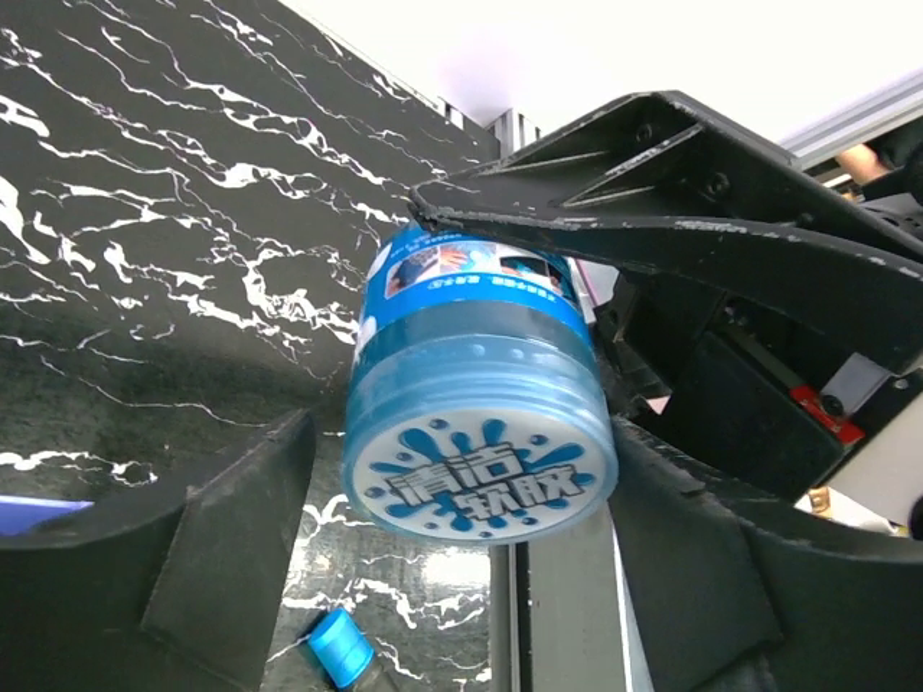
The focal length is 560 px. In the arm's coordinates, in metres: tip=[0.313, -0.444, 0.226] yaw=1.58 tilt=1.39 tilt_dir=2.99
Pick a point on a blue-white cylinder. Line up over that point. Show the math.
Blue-white cylinder: pixel (479, 431)
Where the gripper would land: (456, 424)
Offset right in the image ≈ -0.016 m (measured in the arm's xy plane; from this camera angle, the point appears right of the landing spot)
Offset up in the image ≈ -0.013 m
Image right, in the arm's axes = (cos(yaw), sin(yaw)) = (cos(1.58), sin(1.58)) = (-0.009, 1.000)
Image up, in the arm's axes = (-sin(yaw), cos(yaw)) = (-1.000, -0.009)
Move = offset right × image right + offset up × image up = -0.016 × (-0.009, 1.000) + (-0.013) × (-1.000, -0.009) = (0.013, -0.016) m
Target = tip + move = (0.313, -0.444) + (0.013, -0.016) = (0.326, -0.460) m
Distance to move = √(0.013² + (-0.016)²) = 0.021 m
Lined up to begin with (within 0.02 m)? 0.021 ≥ 0.02, so no
